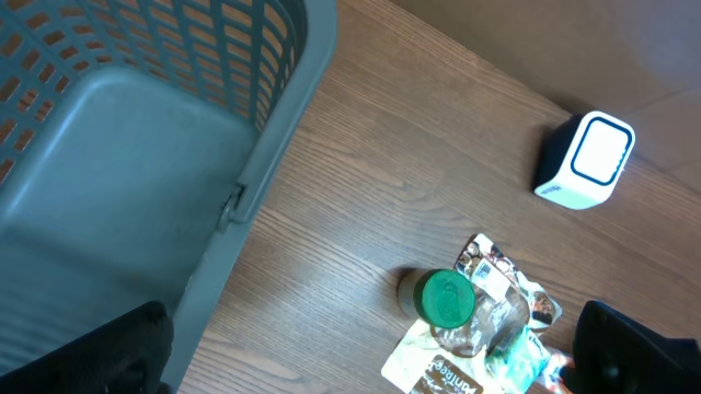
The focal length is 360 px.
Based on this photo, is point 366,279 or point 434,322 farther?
point 366,279

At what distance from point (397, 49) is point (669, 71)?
362 mm

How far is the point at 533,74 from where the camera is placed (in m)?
0.573

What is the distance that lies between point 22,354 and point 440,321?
0.440 metres

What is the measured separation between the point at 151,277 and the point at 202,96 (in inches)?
8.77

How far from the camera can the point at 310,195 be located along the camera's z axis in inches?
18.74

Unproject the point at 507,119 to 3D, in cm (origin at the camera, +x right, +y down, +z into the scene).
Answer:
(24.7, -12.4, 56.1)

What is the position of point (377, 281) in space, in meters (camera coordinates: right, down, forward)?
(0.034, 0.111, 0.474)

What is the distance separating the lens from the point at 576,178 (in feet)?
1.614

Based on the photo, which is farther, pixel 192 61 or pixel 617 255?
pixel 617 255

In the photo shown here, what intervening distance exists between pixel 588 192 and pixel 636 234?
0.167 meters

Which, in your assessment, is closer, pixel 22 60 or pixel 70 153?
pixel 22 60

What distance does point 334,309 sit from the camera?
456 millimetres

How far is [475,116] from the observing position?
1.805ft

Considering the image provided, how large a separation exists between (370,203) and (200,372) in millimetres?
293

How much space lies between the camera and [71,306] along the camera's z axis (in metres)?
0.382

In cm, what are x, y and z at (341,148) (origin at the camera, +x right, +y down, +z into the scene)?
(-1.5, -7.0, 49.7)

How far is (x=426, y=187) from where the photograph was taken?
0.512m

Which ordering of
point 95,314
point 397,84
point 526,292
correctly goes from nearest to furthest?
1. point 95,314
2. point 526,292
3. point 397,84

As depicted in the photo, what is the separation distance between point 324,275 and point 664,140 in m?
0.571

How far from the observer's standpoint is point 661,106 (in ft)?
1.671

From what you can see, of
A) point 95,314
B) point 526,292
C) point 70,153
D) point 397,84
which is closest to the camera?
point 95,314

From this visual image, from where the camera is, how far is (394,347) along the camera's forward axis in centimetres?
46.3
